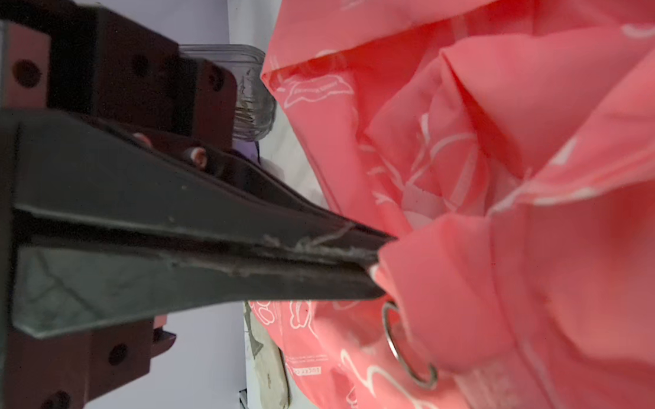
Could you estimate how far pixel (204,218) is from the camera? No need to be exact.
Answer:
0.09 m.
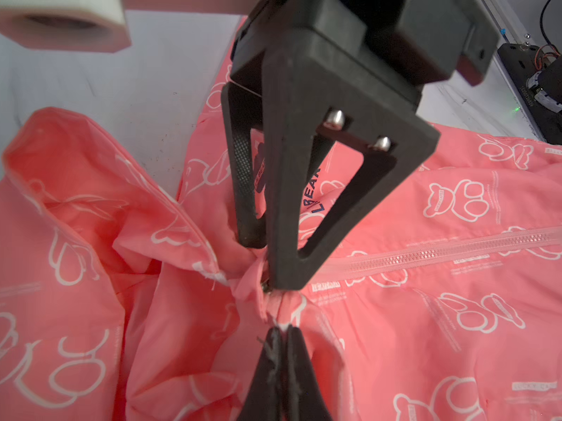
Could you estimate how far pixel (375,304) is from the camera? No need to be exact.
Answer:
0.17 m.
